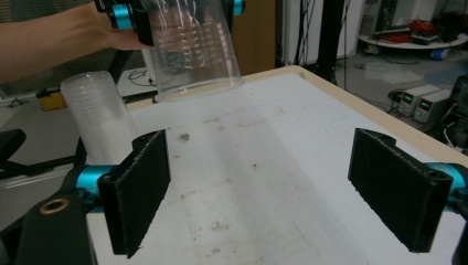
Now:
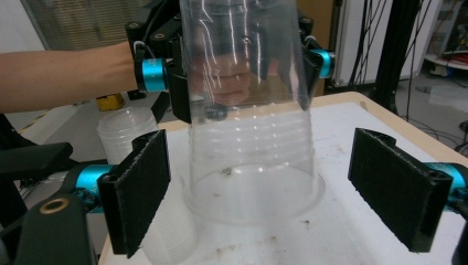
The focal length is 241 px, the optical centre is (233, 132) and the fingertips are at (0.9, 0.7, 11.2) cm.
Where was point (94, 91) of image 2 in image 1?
[51, 58]
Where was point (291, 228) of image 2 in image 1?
[242, 171]
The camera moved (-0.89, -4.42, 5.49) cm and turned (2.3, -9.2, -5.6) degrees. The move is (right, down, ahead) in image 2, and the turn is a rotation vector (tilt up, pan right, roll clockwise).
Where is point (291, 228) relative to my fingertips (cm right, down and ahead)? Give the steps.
Match in image 1: (242, 171)
Lens distortion: small
Corrected for the turn = (242, 171) rotated by (-2.3, 9.2, 5.6) degrees = (277, 184)
Parallax in y = 184 - 228 = -44 px
Pixels from centre = 184 - 132 = 52 px
Depth = (focal length × move down - pixels from centre × move ahead) / parallax = (241 × (-4.42) - 52 × 5.49) / (-44) = (-1065.22 - 285.48) / (-44) = -1350.7 / (-44) = 30.7 cm
Right of the camera = (x - centre x) × depth / focal length = (291 - 233) × 30.7 / 241 = 7.4 cm
Down from the camera = (y - centre y) × depth / focal length = (228 - 132) × 30.7 / 241 = 12.2 cm
From the fingertips = (right, down, depth) - fingertips = (7.4, 12.2, 30.7) - (0.9, 0.7, 11.2) = (6.5, 11.5, 19.5) cm
If I closed now, would that point be between the fingertips? no
